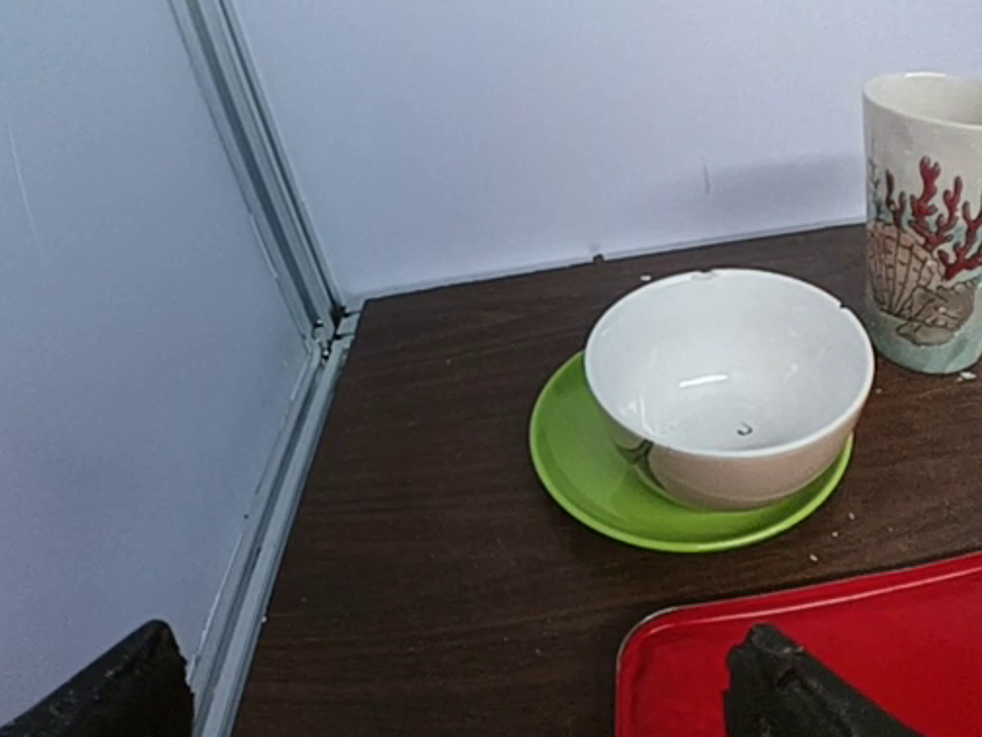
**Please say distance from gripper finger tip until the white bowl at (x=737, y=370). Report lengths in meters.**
approximately 0.236m

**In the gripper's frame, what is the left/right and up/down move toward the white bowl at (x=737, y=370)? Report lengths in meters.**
right by 0.132m, down by 0.048m

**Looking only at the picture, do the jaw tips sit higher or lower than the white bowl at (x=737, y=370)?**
lower

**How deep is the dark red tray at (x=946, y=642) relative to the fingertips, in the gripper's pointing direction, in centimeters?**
approximately 4.9cm

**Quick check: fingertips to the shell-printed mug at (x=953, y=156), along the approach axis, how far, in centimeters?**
approximately 16.2cm

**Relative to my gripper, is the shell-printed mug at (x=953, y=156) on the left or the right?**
right

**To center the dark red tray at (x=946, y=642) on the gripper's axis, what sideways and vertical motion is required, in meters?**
right by 0.179m, down by 0.088m

